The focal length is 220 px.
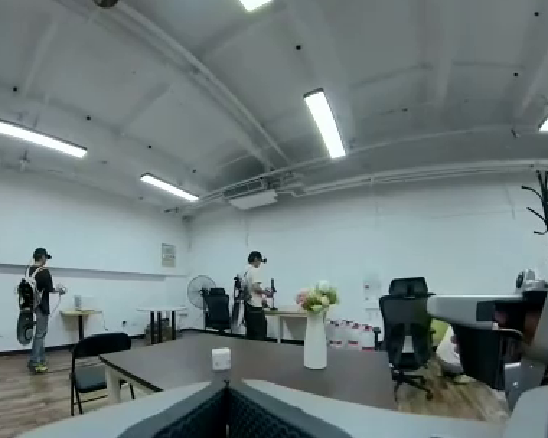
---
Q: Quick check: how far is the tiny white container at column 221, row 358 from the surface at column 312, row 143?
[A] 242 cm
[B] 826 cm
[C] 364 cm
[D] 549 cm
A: C
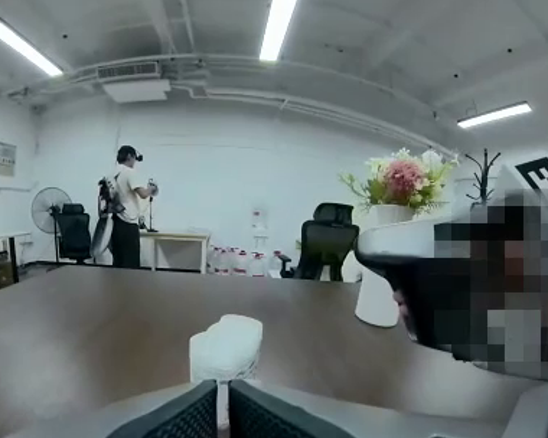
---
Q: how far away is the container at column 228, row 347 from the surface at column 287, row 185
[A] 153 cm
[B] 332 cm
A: B
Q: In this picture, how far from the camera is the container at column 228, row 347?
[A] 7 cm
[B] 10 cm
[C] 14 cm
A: C
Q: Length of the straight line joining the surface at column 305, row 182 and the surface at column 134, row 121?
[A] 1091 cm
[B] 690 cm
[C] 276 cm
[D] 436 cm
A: C
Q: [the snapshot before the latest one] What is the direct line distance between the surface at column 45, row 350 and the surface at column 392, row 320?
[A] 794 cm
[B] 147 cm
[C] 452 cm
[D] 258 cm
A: C
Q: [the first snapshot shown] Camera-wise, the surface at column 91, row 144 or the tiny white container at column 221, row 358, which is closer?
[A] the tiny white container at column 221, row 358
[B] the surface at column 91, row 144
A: A
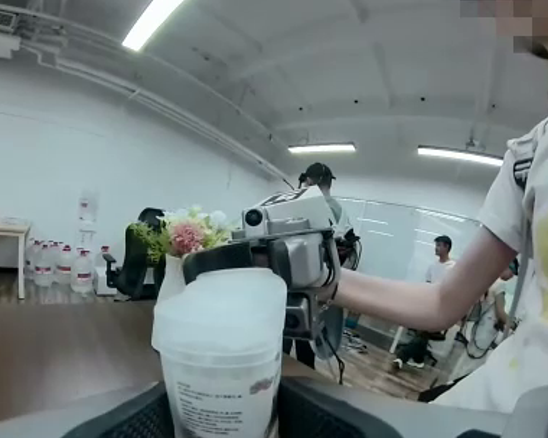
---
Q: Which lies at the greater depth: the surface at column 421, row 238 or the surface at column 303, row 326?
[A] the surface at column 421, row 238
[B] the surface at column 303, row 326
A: A
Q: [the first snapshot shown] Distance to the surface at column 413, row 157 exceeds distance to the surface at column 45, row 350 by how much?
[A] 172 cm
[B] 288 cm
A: A
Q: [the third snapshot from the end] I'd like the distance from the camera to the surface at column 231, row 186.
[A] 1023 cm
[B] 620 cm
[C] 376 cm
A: C
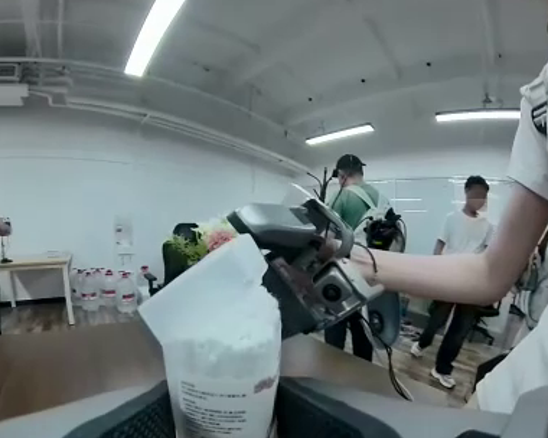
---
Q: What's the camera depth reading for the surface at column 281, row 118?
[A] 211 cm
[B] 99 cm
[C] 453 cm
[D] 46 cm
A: C
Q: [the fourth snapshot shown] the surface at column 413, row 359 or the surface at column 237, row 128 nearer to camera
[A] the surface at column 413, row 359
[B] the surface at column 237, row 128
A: A
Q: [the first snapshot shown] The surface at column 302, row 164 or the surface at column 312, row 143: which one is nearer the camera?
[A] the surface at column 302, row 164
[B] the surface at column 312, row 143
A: A
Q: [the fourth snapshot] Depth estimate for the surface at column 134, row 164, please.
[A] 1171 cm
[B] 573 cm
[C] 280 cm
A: C
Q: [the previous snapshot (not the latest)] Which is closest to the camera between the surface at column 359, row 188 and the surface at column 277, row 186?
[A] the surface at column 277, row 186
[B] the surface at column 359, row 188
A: B
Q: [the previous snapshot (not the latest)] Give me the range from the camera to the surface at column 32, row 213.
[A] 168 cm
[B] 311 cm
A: A
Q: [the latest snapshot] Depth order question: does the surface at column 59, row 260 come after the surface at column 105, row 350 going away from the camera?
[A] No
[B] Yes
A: B
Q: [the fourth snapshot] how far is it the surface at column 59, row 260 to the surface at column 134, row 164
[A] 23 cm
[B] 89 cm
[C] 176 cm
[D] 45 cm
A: C
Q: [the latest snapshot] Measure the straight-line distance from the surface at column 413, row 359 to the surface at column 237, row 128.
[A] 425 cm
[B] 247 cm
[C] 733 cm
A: A
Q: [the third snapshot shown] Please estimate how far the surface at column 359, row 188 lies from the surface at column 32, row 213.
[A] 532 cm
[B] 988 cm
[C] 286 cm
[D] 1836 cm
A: A
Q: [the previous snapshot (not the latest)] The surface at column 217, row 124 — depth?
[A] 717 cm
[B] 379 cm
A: B
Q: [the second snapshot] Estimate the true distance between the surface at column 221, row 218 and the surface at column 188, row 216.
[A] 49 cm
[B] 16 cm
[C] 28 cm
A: A
